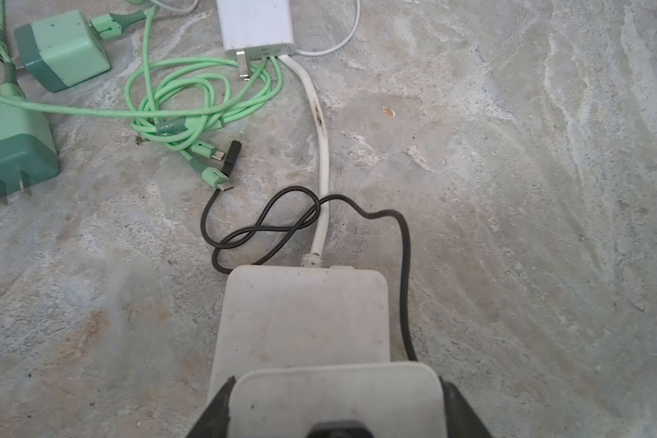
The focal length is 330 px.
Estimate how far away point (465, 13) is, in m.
0.295
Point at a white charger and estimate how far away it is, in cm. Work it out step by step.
Pixel: (253, 2)
Opposite edges: (218, 15), (289, 5)
Span in the image = √((289 − 218)² + (15 − 5)²) = 72 px
Real span ≈ 4.9 cm
Depth = focal length × real span ÷ span in the image = 330 × 4.9 ÷ 72 = 22.5 cm
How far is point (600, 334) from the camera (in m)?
0.184
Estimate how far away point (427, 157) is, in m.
0.229
